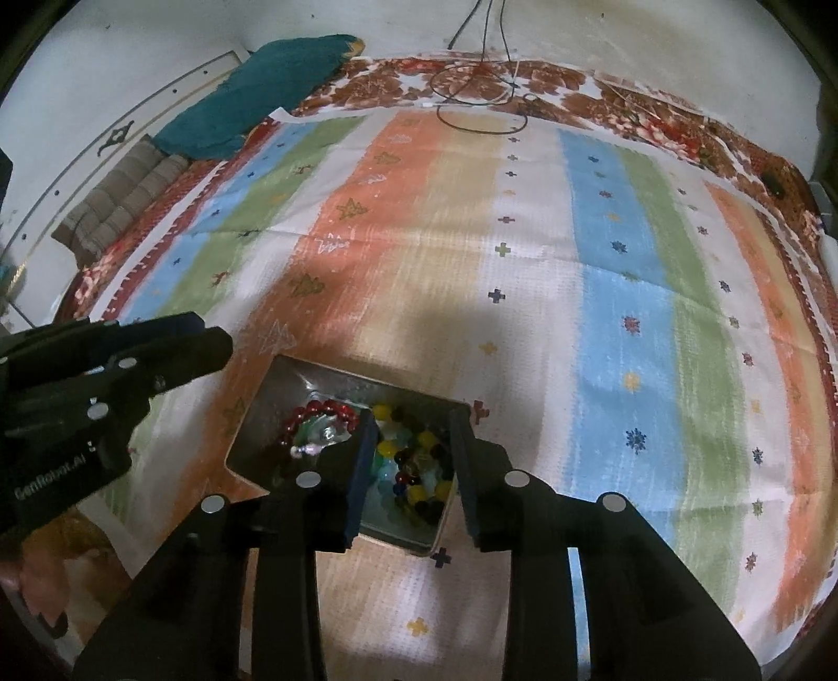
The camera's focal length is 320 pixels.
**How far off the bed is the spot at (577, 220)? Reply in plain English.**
It's 0.0 inches up.

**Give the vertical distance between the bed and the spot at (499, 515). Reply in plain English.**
It's 6.2 inches up.

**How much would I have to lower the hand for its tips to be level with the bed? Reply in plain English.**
I'd estimate 4.3 inches.

